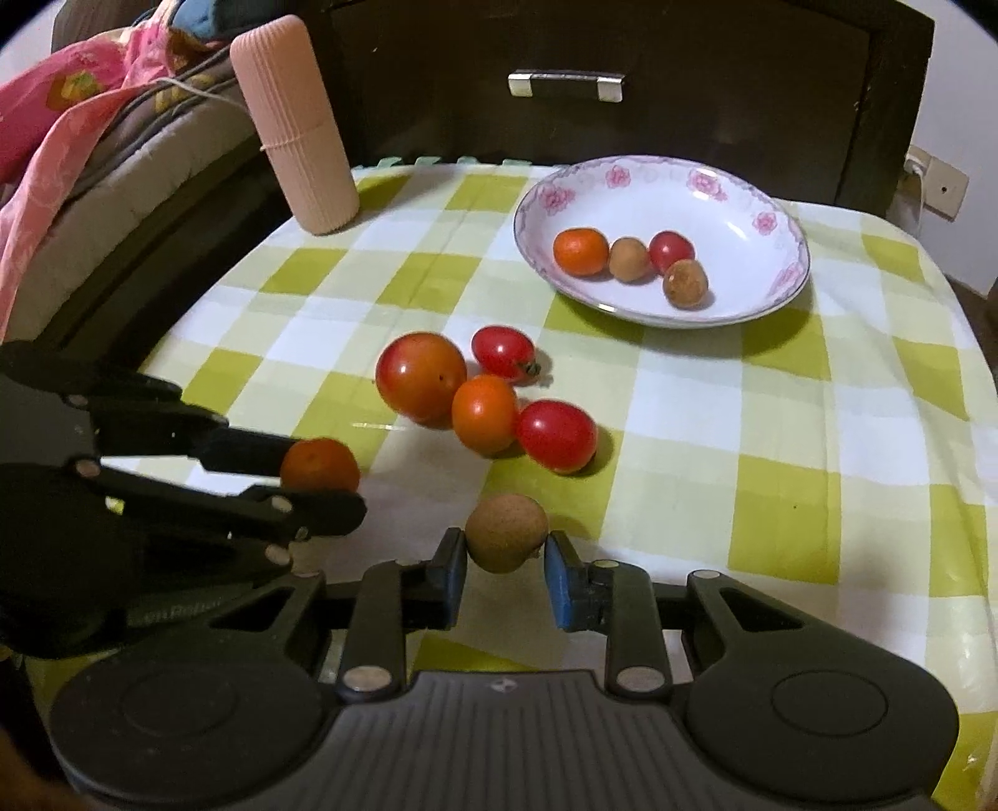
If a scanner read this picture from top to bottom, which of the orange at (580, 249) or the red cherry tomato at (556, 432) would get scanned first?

the orange

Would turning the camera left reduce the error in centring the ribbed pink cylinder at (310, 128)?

yes

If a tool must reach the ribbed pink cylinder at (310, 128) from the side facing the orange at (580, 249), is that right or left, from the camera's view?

right

